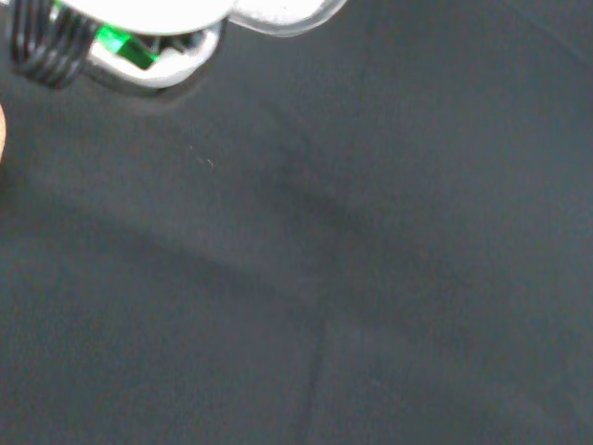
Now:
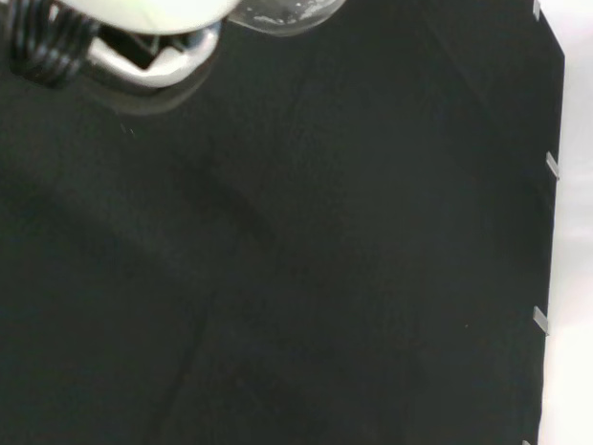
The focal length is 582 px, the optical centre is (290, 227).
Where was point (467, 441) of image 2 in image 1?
out of view
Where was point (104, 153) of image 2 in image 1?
[187, 186]
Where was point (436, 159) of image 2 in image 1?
[531, 114]
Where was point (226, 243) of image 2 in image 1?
[324, 246]
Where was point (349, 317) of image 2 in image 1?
[477, 296]
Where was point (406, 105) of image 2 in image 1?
[482, 69]
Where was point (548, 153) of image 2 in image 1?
out of view
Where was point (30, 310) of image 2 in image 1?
[151, 345]
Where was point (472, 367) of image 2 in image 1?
out of view
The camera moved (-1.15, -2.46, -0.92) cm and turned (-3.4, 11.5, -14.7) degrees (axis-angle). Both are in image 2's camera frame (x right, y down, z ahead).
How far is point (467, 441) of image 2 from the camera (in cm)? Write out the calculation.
In image 1: out of view, so can't triangulate
Depth by eye ≈ 57.2 cm
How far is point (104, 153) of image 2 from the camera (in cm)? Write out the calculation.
In image 1: (187, 186)
Lens distortion: small
With the camera's turn undone = (187, 186) rotated by (3.4, -11.5, 14.7) degrees = (80, 106)
Shift in y = 106 − 153 = -47 px
Pixels from centre = 106 − 227 = -121 px
Depth = (focal length × move down − pixels from centre × move ahead) ÷ shift = (582 × (-2.46) − (-121) × (-0.92)) ÷ (-47) = (-1431.72 − 111.32) ÷ (-47) = -1543.04 ÷ (-47) = 32.8 cm
